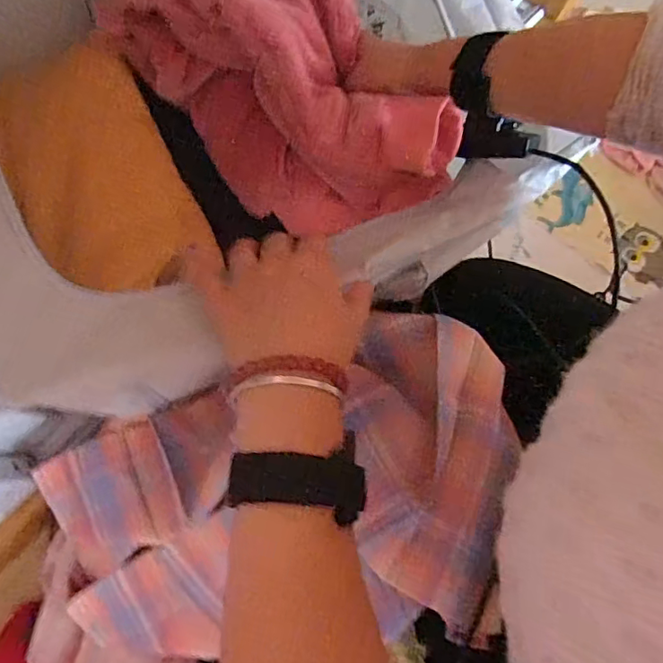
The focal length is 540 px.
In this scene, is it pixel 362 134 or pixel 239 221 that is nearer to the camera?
pixel 362 134

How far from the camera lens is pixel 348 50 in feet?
1.64

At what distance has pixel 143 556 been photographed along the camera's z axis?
21.36 inches

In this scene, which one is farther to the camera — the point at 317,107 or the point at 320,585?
the point at 317,107

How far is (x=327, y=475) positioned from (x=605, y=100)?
317mm

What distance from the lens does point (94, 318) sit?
316mm

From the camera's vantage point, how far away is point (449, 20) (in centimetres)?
47.4

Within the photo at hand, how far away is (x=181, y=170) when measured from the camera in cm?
54.6

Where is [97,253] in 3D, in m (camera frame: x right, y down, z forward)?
(-0.223, -0.075, 0.497)

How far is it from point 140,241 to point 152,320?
8.48 inches

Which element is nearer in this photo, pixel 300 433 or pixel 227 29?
pixel 300 433

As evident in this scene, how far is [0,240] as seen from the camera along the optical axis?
308 mm

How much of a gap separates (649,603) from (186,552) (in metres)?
0.42

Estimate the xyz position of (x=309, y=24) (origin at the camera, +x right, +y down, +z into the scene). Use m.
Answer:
(-0.020, -0.285, 0.469)

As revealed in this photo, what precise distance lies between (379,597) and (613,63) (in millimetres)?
429

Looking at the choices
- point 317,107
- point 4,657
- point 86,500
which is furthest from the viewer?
point 4,657

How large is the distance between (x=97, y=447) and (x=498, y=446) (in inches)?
15.05

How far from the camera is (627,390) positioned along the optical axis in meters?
0.23

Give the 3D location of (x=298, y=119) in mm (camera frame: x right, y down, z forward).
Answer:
(-30, -189, 460)

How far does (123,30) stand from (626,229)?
2.579ft

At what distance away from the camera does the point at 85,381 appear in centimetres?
30.4

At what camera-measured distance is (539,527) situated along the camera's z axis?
0.744 feet

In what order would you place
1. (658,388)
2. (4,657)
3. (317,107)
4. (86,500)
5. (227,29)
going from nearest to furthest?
(658,388) → (227,29) → (317,107) → (86,500) → (4,657)
